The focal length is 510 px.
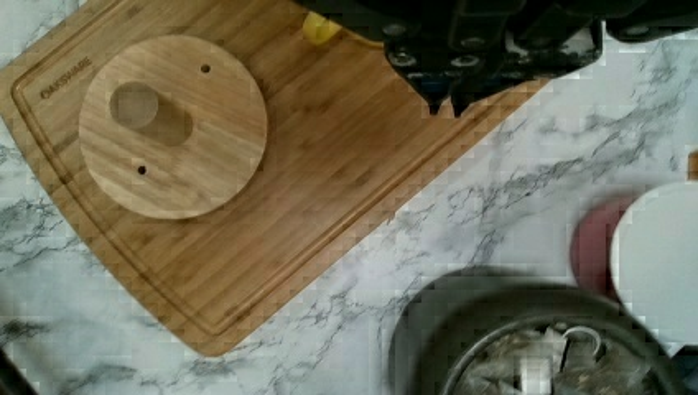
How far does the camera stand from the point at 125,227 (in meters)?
0.407

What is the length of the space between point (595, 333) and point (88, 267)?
38.0 cm

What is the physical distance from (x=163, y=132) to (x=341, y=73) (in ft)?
0.488

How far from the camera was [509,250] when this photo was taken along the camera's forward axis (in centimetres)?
42.2

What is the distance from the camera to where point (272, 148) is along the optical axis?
16.21 inches

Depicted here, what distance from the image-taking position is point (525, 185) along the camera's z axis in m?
0.426

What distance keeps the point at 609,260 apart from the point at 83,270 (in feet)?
1.322

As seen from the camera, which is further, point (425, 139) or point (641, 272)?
point (425, 139)

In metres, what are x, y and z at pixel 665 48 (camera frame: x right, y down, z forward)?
(0.266, -0.124, 0.437)

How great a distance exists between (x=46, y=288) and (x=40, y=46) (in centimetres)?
20.1

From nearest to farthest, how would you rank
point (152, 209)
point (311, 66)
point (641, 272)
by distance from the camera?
point (641, 272)
point (152, 209)
point (311, 66)

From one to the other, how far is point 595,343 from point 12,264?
44.0cm

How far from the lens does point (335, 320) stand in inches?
16.39

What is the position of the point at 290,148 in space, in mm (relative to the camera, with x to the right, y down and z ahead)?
(-54, -35, 412)

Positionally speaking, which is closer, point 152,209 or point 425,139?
point 152,209

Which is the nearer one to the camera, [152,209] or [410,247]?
[152,209]

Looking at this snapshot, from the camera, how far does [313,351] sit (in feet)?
1.360

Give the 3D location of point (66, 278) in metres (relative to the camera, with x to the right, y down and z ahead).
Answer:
(-0.239, 0.071, 0.420)

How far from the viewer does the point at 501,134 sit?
42.7cm

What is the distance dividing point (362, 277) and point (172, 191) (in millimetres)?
165

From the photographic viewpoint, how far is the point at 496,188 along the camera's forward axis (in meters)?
0.425

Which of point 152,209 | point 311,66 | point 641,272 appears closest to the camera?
point 641,272

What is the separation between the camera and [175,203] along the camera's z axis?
38.4 cm
